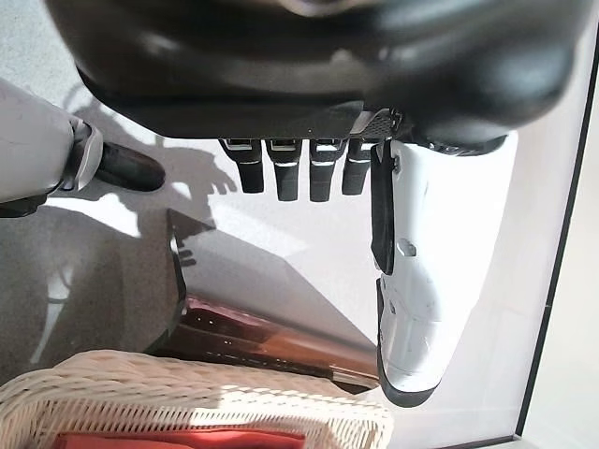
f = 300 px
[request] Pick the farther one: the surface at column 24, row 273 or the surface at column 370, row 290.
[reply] The surface at column 370, row 290.
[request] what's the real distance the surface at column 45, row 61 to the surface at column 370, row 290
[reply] 820 millimeters.
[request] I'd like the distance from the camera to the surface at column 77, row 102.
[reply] 502 millimeters.
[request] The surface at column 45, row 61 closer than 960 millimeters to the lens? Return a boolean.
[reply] True
